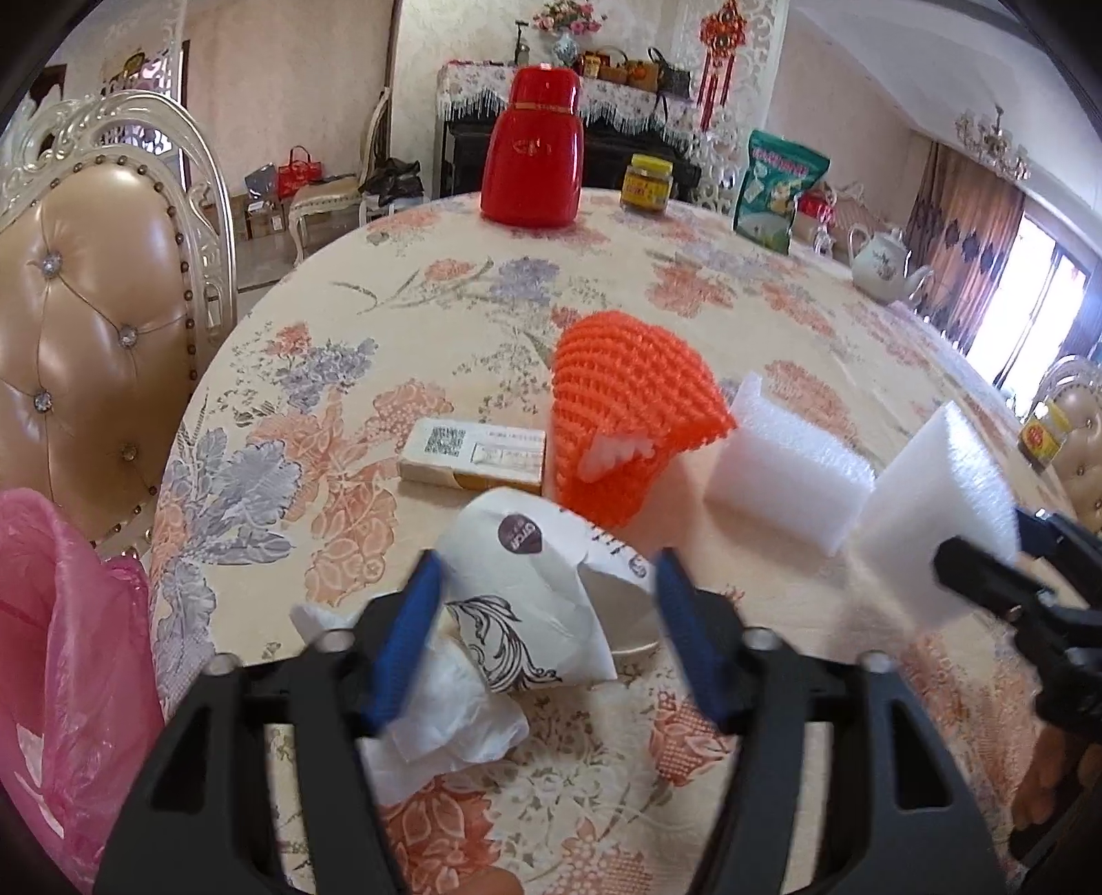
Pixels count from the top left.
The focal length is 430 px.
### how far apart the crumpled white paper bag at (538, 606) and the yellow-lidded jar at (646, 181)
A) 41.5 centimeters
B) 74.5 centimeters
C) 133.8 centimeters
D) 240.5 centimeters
B

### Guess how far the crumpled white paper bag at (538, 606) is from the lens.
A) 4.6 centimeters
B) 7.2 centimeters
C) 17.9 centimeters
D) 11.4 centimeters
D

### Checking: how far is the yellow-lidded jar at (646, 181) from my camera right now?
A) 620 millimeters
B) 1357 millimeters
A

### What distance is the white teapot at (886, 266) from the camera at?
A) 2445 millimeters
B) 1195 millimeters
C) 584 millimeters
C

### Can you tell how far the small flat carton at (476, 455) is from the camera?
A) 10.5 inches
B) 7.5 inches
B

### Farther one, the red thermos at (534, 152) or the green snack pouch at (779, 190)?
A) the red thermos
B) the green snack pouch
B

